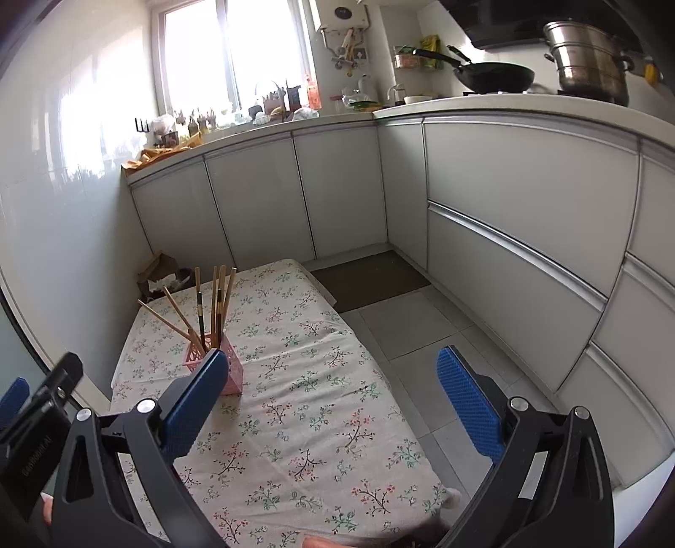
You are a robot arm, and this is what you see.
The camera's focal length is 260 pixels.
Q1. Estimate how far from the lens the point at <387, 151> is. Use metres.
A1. 1.060

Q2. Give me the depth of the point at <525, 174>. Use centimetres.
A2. 44.3

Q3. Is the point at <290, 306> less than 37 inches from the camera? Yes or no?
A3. Yes.

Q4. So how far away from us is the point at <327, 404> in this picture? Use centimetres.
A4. 38.2

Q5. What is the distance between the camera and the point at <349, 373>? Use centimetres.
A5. 42.7

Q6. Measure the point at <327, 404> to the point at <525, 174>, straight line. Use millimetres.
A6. 634

